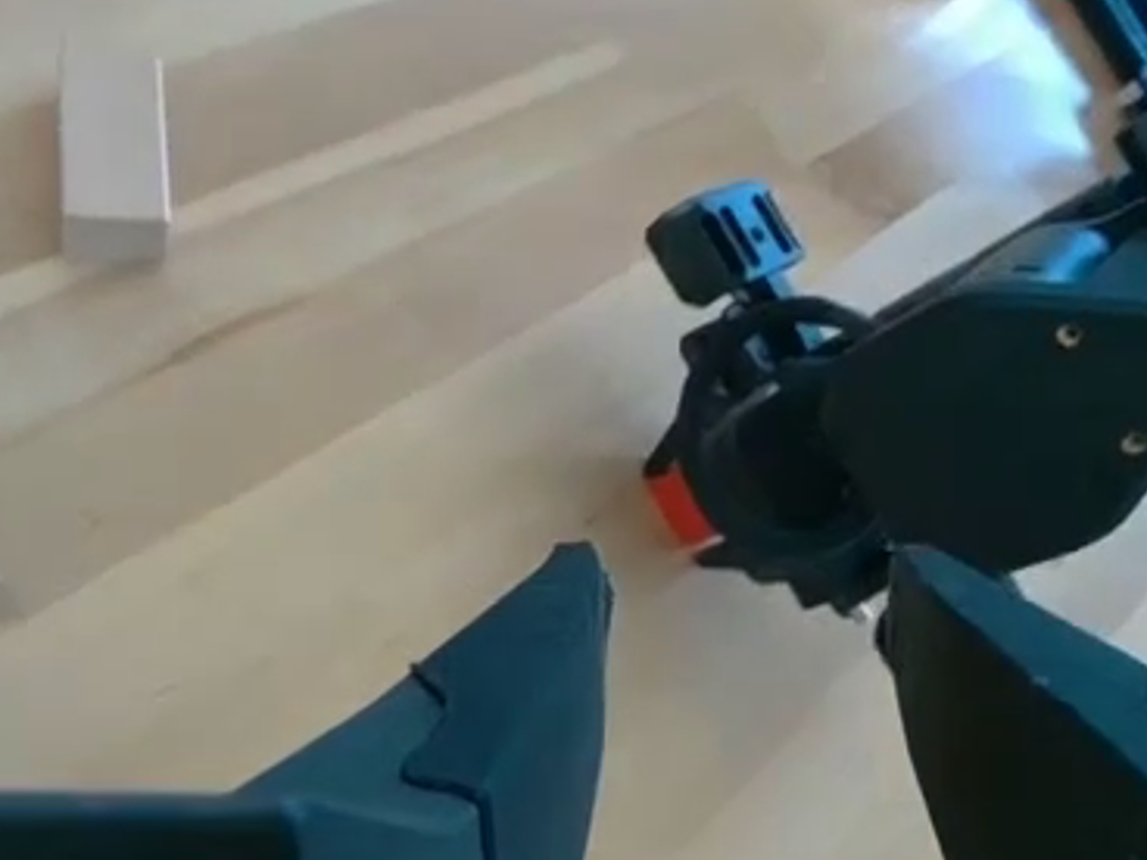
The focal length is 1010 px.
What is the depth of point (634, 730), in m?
0.366
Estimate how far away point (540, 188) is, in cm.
41.5
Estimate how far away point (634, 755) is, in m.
0.363
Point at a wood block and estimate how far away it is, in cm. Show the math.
Location: (113, 179)
Edge pixels: (111, 53), (118, 258)
Size in the image = √((118 − 111)² + (258 − 53)²) = 205 px
Actual size ≈ 6.4 cm
Depth = focal length × actual size / size in the image = 1010 × 6.4 / 205 = 31.5 cm
